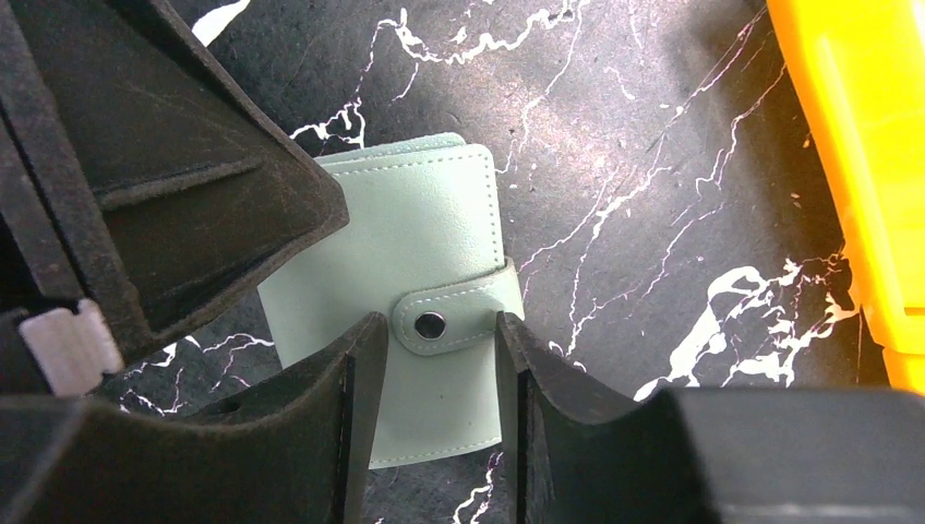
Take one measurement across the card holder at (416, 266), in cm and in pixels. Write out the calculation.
True size ≈ 11.0 cm
Edges: (361, 150), (423, 461)
Size in the image = √((423 − 361)² + (461 − 150)²) = 317 px
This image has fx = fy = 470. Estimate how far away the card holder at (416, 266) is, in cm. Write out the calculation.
Depth = focal length × true size ÷ size in the image = 470 × 11.0 ÷ 317 = 16.3 cm
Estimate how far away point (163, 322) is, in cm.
7.5
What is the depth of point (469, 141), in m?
0.151
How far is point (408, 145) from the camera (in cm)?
14.9
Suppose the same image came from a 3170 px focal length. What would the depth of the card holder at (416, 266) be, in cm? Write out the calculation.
Depth = focal length × true size ÷ size in the image = 3170 × 11.0 ÷ 317 = 110.0 cm
